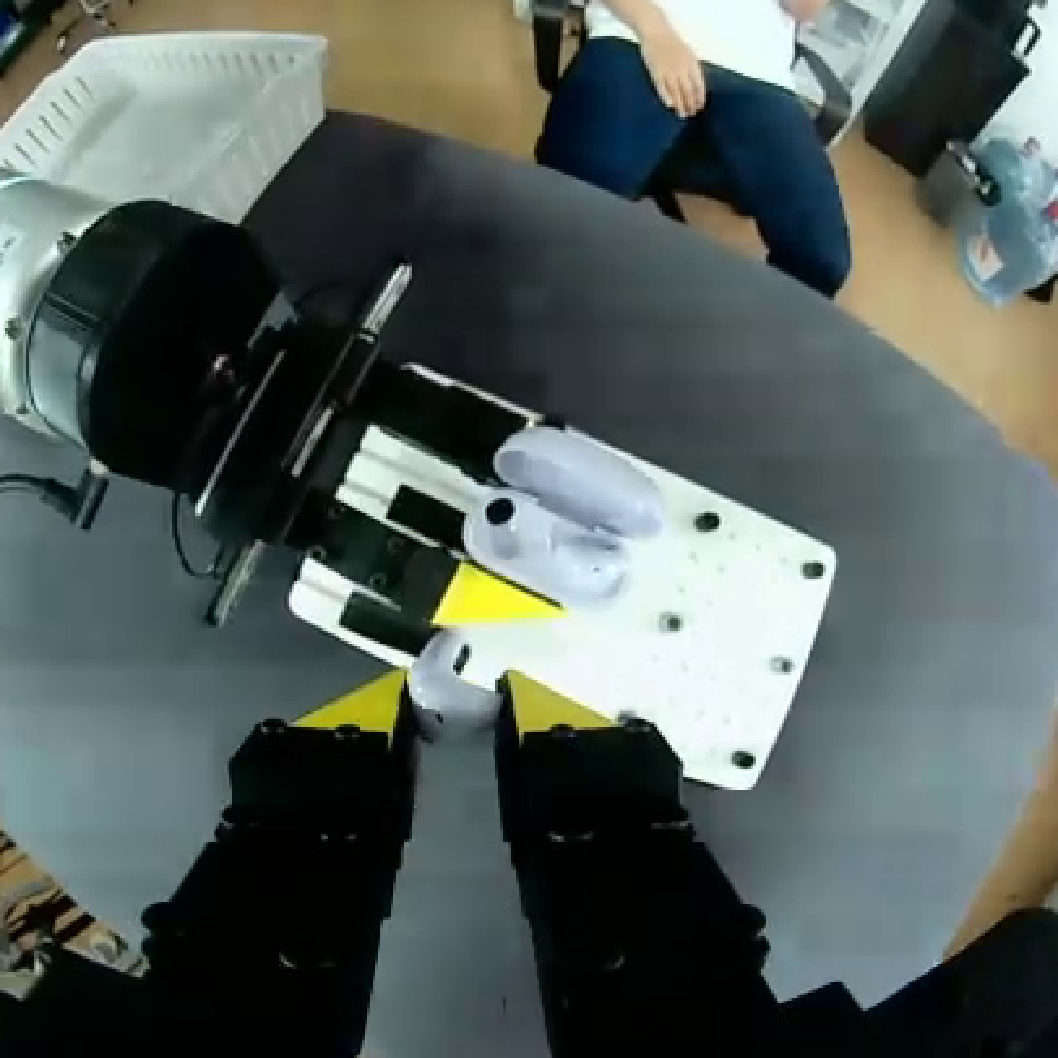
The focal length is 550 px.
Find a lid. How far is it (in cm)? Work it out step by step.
Pixel: (577, 486)
Edges: (510, 440), (662, 525)
Apparent size = sqrt((662 - 510)^2 + (525 - 440)^2) = 174 px
Real size ≈ 4.7 cm
Depth = focal length * real size / apparent size = 550 * 4.7 / 174 = 14.9 cm
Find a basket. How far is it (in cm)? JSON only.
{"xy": [170, 108], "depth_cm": 39.0}
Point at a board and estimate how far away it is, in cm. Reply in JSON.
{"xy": [715, 629], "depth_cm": 28.7}
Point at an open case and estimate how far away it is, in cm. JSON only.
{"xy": [545, 556], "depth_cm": 14.7}
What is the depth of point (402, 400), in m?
0.171
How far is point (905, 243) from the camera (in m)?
1.210
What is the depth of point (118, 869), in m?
0.253
